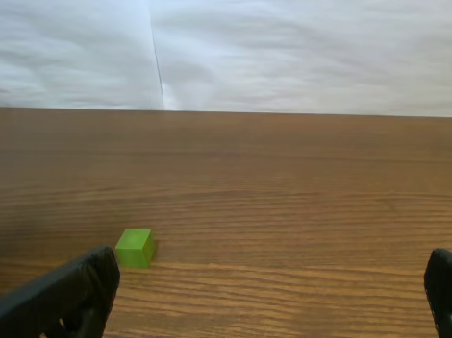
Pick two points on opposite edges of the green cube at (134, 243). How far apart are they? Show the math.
Real size ≈ 3.8 cm
Edges: (134, 229), (134, 267)
Size in the image = 267 − 229 = 38 px
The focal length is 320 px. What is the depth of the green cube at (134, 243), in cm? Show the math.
Distance from the camera = focal length × real size ÷ size in the image = 320 × 3.8 ÷ 38 = 32.0 cm
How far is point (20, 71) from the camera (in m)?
0.612
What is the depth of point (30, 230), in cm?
35.2
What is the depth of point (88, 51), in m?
0.588
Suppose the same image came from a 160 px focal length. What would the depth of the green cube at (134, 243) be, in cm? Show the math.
Distance from the camera = focal length × real size ÷ size in the image = 160 × 3.8 ÷ 38 = 16.0 cm
